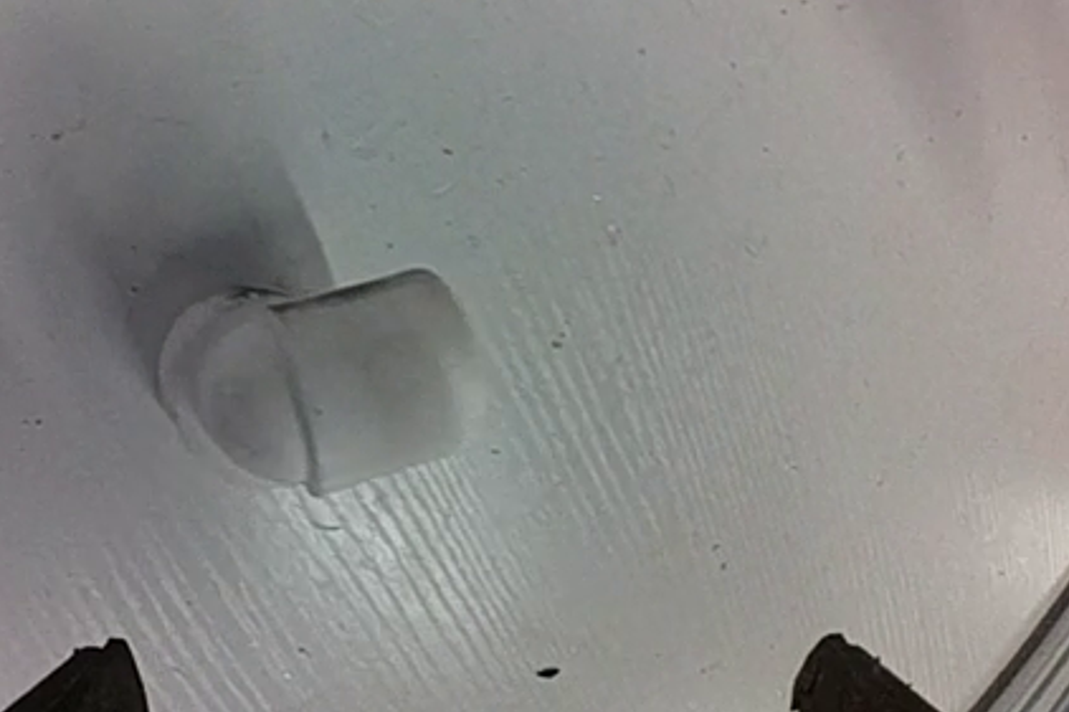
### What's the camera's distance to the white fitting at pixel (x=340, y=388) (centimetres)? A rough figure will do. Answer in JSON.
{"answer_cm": 13}

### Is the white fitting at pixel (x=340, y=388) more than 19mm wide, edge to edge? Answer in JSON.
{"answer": true}

